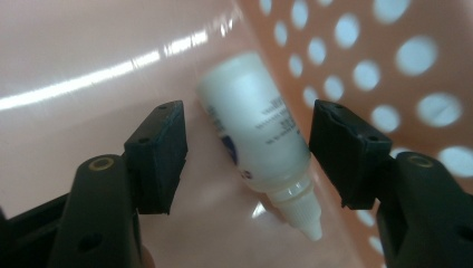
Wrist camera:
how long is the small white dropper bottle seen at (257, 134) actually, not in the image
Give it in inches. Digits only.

3.2

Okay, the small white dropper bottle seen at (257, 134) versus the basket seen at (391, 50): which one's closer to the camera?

basket

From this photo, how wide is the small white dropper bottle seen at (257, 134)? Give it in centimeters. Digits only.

2.9

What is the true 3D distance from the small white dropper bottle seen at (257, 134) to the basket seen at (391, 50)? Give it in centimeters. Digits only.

5.0

